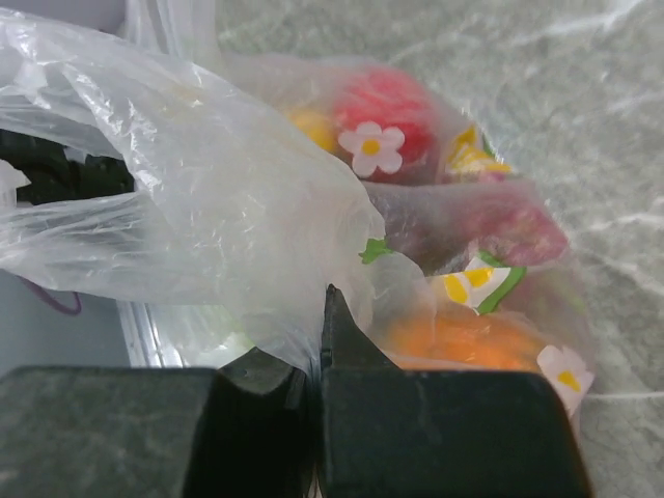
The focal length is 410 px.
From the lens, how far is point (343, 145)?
0.26 metres

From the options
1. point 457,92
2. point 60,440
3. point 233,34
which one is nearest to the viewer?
point 60,440

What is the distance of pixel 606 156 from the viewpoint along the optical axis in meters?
0.27

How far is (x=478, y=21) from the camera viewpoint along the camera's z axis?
0.33 meters

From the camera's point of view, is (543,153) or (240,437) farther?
(543,153)

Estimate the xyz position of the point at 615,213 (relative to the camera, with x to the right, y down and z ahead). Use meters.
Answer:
(0.179, -0.022, 0.263)

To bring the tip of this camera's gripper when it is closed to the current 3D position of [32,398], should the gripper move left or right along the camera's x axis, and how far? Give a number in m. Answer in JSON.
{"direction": "left", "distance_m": 0.019}

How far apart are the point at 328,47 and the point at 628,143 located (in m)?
0.28

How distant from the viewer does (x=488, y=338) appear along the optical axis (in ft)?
0.66

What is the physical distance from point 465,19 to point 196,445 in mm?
386

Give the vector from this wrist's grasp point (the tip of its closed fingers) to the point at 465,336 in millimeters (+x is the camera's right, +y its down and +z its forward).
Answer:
(67, 25, 50)

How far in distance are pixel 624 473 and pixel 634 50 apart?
10.69 inches

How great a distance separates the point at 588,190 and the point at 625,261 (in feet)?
0.17

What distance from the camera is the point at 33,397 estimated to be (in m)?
0.03

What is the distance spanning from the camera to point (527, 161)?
0.965 feet

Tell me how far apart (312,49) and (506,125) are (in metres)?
0.21

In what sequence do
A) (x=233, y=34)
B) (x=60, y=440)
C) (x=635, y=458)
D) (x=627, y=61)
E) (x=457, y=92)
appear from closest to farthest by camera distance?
(x=60, y=440), (x=635, y=458), (x=627, y=61), (x=457, y=92), (x=233, y=34)

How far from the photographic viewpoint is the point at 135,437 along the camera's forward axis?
3.1 cm

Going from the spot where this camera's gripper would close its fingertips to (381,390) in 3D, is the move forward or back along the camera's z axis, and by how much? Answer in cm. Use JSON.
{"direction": "back", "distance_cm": 11.6}

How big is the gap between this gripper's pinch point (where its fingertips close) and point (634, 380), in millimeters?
215

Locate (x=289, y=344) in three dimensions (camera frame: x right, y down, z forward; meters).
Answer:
(-0.011, 0.022, 0.092)

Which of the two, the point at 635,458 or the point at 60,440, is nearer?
the point at 60,440

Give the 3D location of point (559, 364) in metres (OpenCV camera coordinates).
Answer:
(0.113, 0.060, 0.208)

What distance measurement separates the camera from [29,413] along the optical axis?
32 mm

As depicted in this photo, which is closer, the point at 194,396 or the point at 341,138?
the point at 194,396

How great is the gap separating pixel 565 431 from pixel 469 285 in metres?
0.17

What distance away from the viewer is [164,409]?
3.2cm
